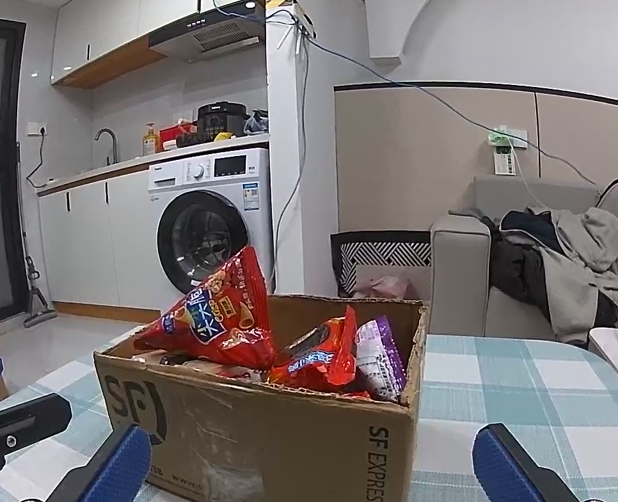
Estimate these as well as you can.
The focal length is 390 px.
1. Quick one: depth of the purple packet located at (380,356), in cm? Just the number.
24.6
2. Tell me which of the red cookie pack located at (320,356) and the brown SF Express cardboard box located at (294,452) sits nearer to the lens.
brown SF Express cardboard box
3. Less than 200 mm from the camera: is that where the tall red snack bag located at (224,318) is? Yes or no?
No.
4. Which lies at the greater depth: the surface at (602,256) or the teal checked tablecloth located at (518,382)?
surface at (602,256)
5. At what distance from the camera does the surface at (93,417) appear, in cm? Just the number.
33.7
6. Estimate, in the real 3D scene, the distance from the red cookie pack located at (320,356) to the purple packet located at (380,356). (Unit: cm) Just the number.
4.7
